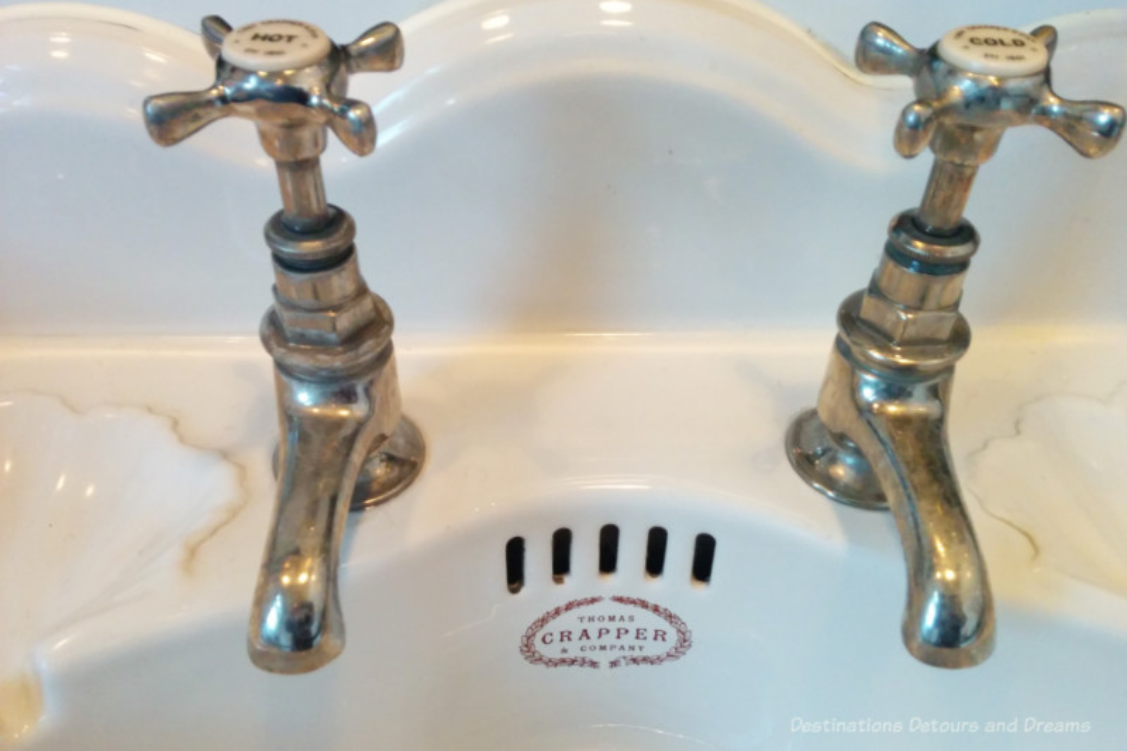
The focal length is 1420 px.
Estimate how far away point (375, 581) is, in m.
0.438
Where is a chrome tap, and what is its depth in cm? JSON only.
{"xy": [307, 320], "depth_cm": 39.9}
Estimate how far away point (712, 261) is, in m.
0.492
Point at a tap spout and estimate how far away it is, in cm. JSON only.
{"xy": [913, 495], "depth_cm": 40.2}
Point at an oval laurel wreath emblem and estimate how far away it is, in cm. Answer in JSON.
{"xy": [617, 661], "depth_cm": 48.3}
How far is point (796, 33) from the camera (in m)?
0.466
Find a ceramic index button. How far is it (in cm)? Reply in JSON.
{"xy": [993, 51], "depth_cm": 36.5}
